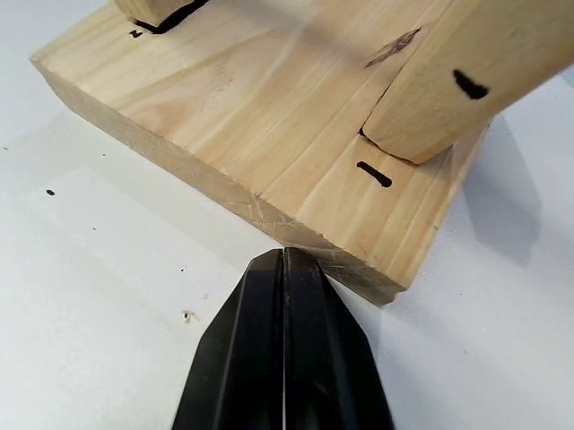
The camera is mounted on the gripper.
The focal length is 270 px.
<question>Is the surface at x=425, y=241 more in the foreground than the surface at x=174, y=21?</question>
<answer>yes</answer>
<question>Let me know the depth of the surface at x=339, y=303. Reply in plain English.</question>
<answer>Roughly 2.8 inches from the viewpoint.</answer>
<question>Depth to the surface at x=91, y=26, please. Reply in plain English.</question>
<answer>I'd estimate 4.0 inches.</answer>
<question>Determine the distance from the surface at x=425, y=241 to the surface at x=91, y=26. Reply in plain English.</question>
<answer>About 5.6 inches.</answer>
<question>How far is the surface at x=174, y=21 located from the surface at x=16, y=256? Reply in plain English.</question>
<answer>Around 4.1 inches, point to point.</answer>
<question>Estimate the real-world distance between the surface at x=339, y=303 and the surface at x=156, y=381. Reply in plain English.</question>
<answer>Best guess: 2.2 inches.</answer>
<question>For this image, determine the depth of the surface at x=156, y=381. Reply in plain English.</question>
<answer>I'd say 3.0 inches.</answer>
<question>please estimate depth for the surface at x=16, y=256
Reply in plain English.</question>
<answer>Depth: 3.5 inches.</answer>
